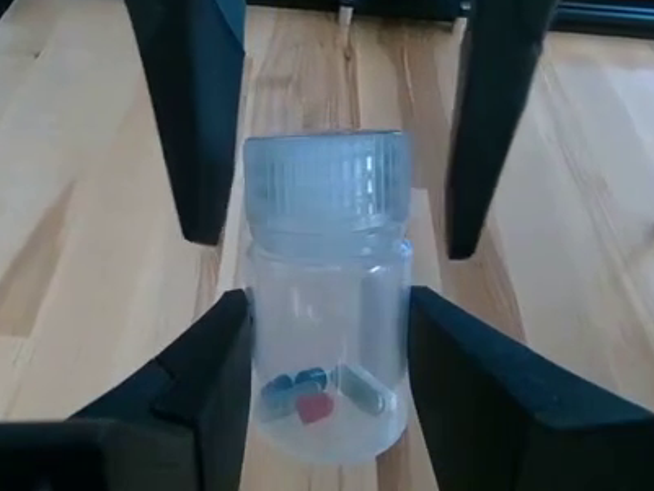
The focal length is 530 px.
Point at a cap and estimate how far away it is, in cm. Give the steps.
Pixel: (328, 178)
Endpoints: (244, 190), (410, 181)
Apparent size = √((410 - 244)² + (190 - 181)²) = 166 px
Actual size ≈ 3.1 cm
Distance from the camera = focal length · actual size / apparent size = 530 · 3.1 / 166 = 9.9 cm
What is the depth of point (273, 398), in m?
0.105
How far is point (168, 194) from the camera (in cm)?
34.6
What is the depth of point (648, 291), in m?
0.321
